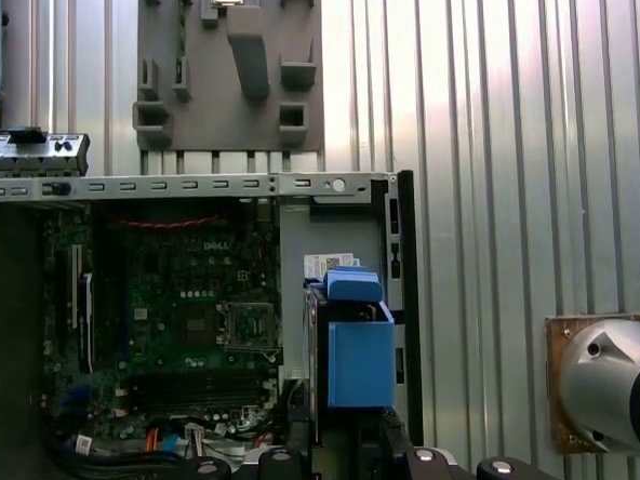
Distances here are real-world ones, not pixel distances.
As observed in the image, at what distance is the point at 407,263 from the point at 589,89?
0.387 meters

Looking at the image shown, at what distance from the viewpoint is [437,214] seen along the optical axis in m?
0.496

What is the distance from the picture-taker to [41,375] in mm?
435

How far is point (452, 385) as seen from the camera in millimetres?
488

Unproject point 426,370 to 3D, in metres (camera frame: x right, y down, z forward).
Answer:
(0.122, 0.149, 0.487)

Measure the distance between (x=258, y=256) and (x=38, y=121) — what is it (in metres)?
0.286

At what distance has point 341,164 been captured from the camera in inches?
19.32

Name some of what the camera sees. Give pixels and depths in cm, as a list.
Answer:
- disk (357, 348): 12.9 cm
- motherboard (188, 316): 45.2 cm

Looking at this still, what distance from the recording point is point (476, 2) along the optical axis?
51.5 cm

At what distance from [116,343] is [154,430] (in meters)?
0.095

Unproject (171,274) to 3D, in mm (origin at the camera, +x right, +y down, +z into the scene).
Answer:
(-159, 36, 454)

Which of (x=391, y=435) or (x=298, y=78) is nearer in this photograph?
(x=391, y=435)

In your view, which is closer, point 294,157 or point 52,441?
point 52,441

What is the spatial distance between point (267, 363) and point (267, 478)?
368mm

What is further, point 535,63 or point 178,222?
point 535,63

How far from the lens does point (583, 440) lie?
48.2 centimetres

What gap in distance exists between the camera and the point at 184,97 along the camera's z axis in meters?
0.471

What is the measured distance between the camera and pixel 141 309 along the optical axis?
45.0 centimetres
